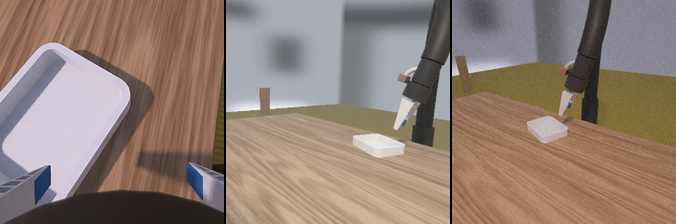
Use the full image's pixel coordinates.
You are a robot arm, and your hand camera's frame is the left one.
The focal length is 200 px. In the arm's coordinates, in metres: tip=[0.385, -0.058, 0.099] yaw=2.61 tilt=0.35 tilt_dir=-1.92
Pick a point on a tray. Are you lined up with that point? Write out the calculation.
Tray: at (47, 122)
Spot straight below the gripper: (123, 171)
Offset right in the picture ≈ -0.077 m
Offset up in the picture ≈ 0.049 m
Picture right, in the arm's axes = (cos(yaw), sin(yaw)) = (cos(2.61), sin(2.61)) = (-0.862, 0.507)
Picture up, in the arm's axes = (-sin(yaw), cos(yaw)) = (-0.507, -0.862)
Move = offset right × picture right + offset up × picture up = -0.077 × (-0.862, 0.507) + 0.049 × (-0.507, -0.862) = (0.042, -0.081) m
New position = tip + move = (0.385, -0.058) + (0.042, -0.081) = (0.427, -0.139) m
Length of the move = √(0.042² + (-0.081)²) = 0.091 m
Lined up (within 0.02 m)? 0.091 ≥ 0.02, so no
